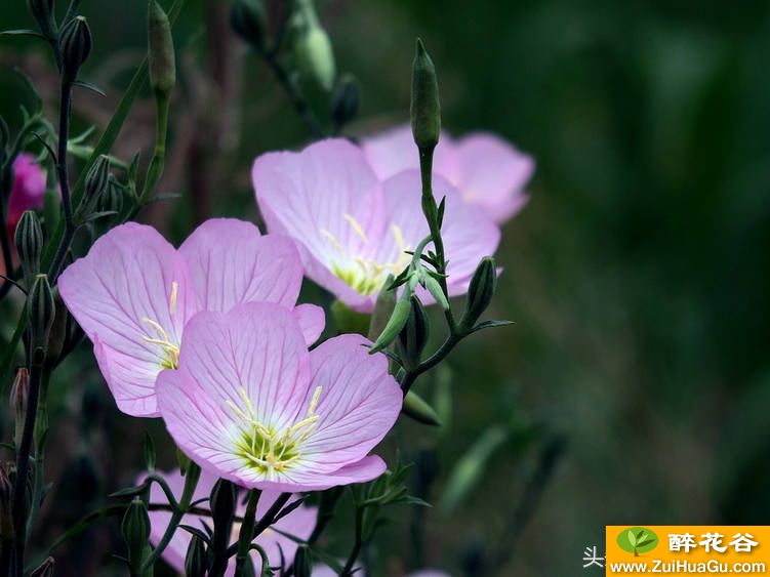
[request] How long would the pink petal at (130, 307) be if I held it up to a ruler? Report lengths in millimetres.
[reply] About 38 millimeters.
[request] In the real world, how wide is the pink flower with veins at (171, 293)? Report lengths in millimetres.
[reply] I'd put it at 46 millimeters.
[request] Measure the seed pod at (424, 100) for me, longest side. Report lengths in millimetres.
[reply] That's around 22 millimeters.
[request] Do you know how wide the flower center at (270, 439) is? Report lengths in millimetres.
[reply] It's about 16 millimeters across.
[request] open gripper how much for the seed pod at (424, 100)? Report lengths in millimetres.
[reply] Around 5 millimeters, I'd say.
